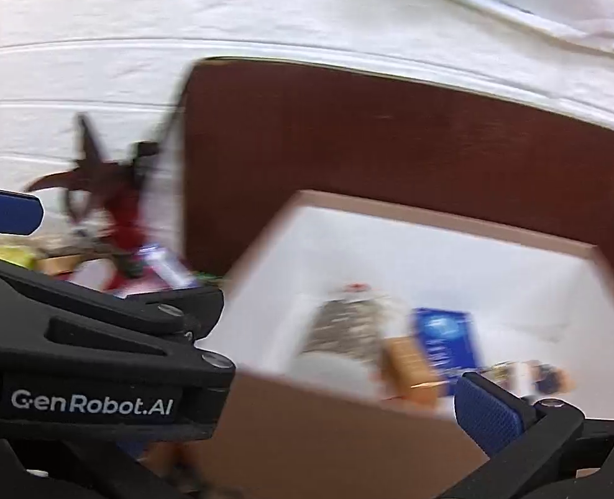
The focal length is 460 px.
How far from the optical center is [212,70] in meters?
0.441

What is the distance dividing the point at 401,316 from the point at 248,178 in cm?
21.2

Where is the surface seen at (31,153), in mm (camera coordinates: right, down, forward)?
(-373, -133, 540)

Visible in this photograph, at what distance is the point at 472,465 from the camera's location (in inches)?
8.23

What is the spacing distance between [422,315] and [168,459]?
28.6cm

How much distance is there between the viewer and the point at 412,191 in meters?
0.437

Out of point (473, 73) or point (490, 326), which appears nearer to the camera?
point (473, 73)

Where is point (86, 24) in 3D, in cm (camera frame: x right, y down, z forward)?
(-26.2, -26.8, 45.9)

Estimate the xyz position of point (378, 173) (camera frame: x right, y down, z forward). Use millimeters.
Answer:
(68, -74, 439)

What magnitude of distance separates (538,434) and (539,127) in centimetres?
38.4

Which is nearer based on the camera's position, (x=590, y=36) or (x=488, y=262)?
(x=590, y=36)

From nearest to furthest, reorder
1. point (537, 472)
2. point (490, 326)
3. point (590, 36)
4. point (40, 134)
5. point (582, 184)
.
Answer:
point (537, 472) → point (590, 36) → point (582, 184) → point (490, 326) → point (40, 134)

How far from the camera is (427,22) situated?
15.47 inches

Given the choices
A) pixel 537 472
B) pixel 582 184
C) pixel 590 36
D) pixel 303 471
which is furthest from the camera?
pixel 582 184

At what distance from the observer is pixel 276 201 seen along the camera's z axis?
47.6 cm

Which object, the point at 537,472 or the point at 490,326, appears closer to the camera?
the point at 537,472

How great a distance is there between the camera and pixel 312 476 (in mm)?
242

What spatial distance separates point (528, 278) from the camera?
43.0 centimetres

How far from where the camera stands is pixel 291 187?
1.531ft

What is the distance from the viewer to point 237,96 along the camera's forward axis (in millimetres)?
445

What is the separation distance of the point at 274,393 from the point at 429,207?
282mm

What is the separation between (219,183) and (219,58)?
0.132 m

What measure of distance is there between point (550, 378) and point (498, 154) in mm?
215
